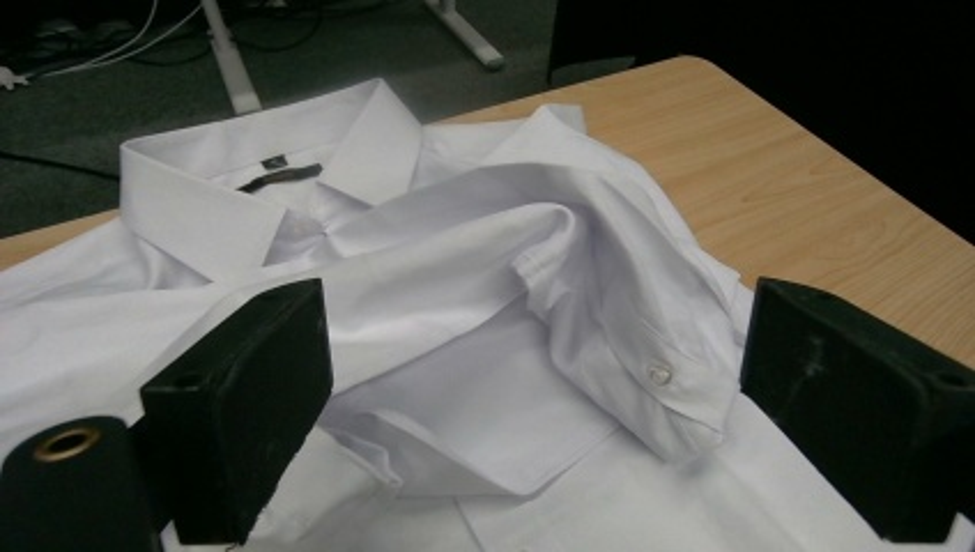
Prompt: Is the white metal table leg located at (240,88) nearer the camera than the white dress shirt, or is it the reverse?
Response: white dress shirt

